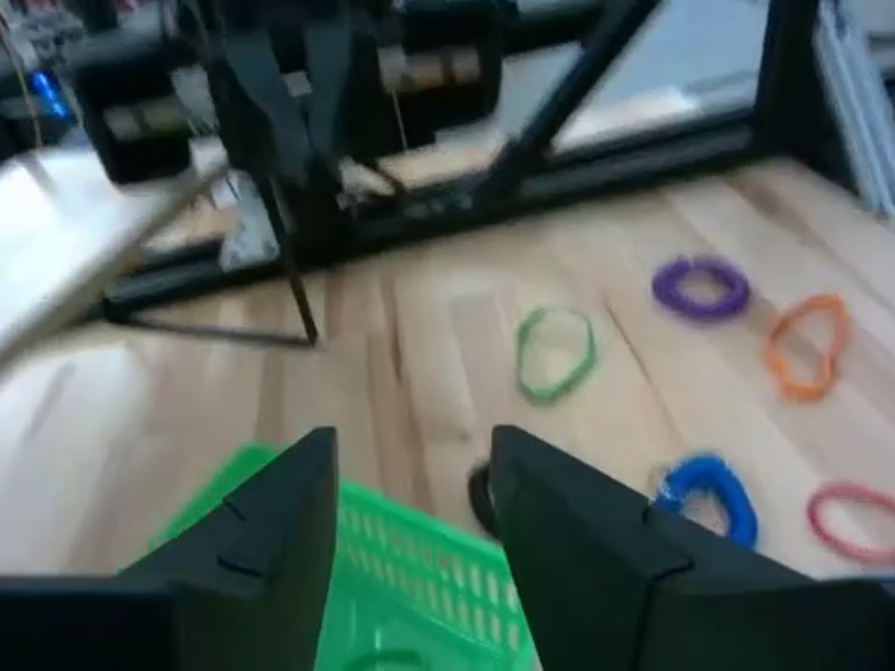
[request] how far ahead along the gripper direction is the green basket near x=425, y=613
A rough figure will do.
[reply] Approx. 10 cm
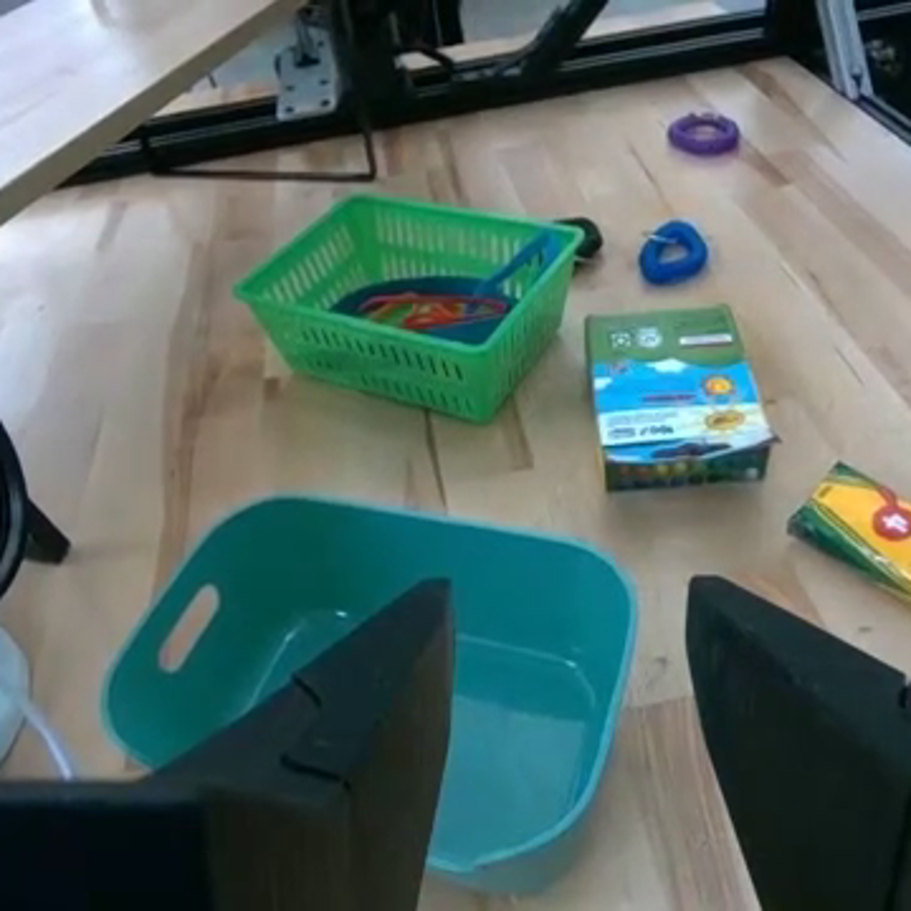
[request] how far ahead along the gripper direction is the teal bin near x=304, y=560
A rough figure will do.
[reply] Approx. 18 cm
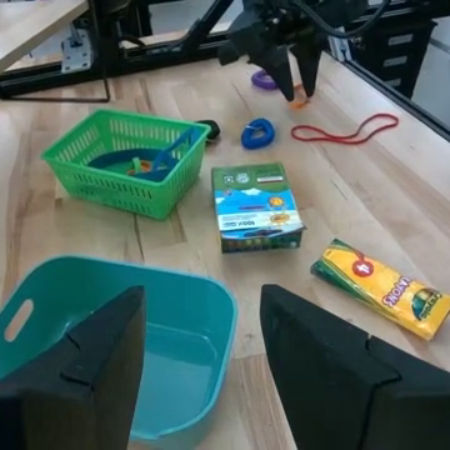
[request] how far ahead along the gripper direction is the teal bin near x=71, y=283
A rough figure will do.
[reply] Approx. 18 cm
